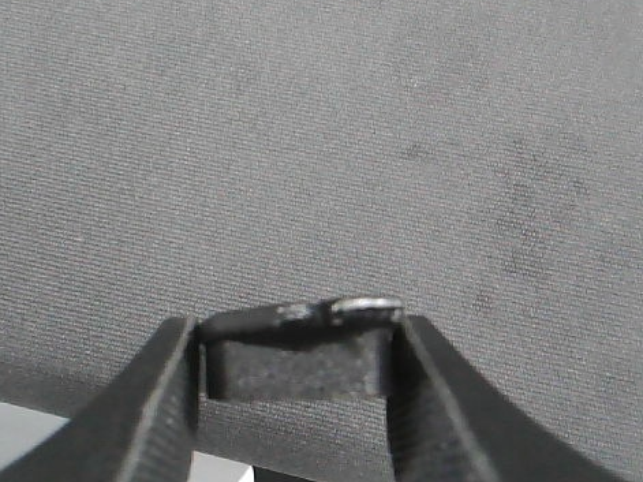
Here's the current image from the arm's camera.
Q: Can you tell how far the belt near (298, 354) is from the camera?
A: 10.1 cm
Q: Could you estimate how far pixel (635, 73) is from the camera?
A: 27.5 cm
Q: Please estimate how far pixel (635, 73) lies from the belt near (298, 354).
A: 23.4 cm
Q: Which one's nearer, pixel (414, 71) or pixel (347, 346)?
A: pixel (347, 346)
Q: How far does the camera sit from pixel (535, 388)?
A: 28.4 cm
Q: In this picture, how far from the camera is pixel (437, 266)?
A: 29.0 cm
Q: distance from camera to pixel (559, 398)?
A: 25.1 cm
